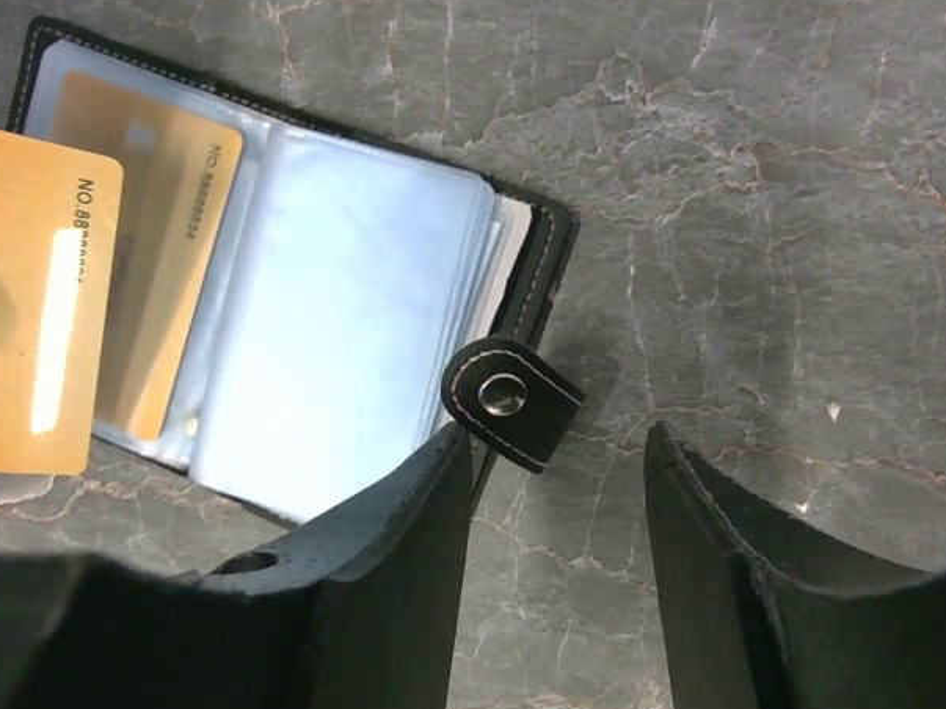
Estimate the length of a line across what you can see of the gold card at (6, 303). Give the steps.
Real span ≈ 7.9 cm
Edges: (1, 471), (12, 134)
Span in the image = √((12 − 1)² + (471 − 134)²) = 337 px
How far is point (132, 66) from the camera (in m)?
0.174
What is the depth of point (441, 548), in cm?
9.9
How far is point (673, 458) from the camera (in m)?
0.117
